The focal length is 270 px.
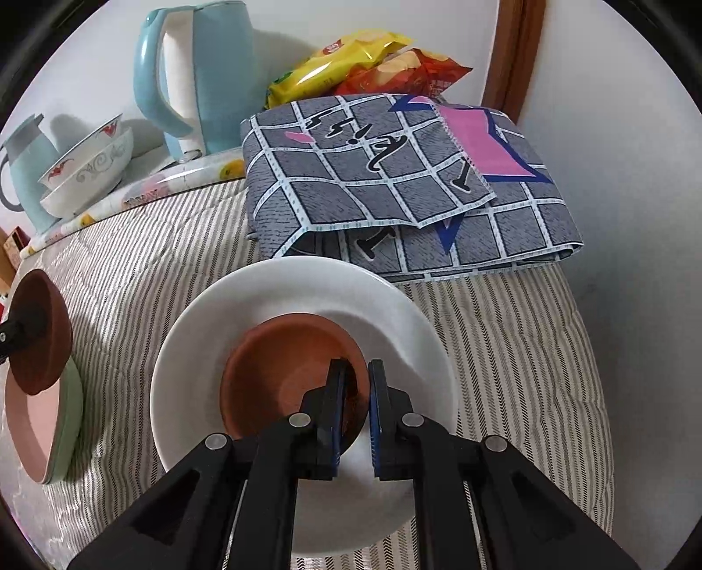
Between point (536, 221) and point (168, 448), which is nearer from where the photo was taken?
point (168, 448)

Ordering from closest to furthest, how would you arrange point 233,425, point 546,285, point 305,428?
point 305,428 < point 233,425 < point 546,285

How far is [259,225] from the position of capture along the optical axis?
144mm

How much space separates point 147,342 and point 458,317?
0.730 ft

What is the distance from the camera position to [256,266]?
113 mm

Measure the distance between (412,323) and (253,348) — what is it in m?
0.07

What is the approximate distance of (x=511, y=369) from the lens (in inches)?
5.92

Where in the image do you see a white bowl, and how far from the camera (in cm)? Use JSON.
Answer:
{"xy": [220, 333], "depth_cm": 11.2}

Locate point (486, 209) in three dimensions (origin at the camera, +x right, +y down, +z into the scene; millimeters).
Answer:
(101, -69, 184)

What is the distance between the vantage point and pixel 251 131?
0.575 ft

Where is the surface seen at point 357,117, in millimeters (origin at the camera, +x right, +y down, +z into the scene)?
(1, -149, 187)

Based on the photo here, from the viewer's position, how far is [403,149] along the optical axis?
0.620 feet

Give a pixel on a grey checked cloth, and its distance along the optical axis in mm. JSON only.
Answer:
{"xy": [395, 184], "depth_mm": 181}

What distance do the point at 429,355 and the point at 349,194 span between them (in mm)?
106

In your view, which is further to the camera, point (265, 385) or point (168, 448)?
point (265, 385)

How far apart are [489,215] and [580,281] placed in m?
0.22

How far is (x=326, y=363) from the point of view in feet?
0.39

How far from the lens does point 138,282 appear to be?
18.0cm

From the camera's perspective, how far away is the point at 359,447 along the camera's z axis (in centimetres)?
12.3
